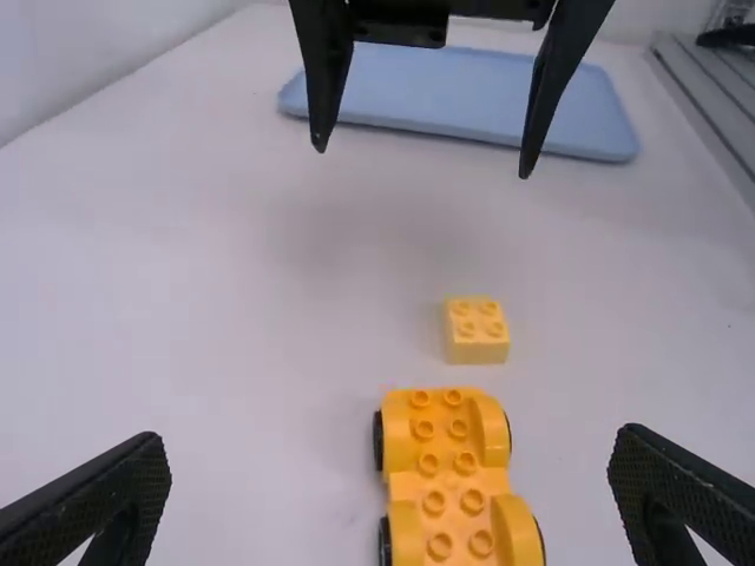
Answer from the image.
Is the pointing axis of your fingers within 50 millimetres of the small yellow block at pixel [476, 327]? No
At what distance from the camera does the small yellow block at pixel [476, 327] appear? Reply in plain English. 261 millimetres.
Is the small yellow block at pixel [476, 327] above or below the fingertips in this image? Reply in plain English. The small yellow block at pixel [476, 327] appears above the fingertips in the image.
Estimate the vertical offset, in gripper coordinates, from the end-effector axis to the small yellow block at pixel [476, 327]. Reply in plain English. You'd move 62 millimetres down.
